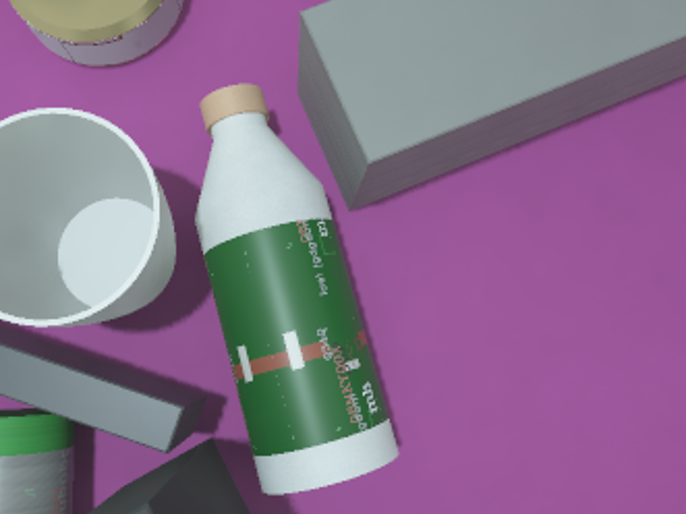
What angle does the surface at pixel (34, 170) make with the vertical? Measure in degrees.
6
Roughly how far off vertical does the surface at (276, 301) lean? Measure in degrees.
83
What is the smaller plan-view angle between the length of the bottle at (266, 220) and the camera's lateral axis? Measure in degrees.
74
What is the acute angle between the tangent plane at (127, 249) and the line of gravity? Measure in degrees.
90
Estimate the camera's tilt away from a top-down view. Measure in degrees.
10
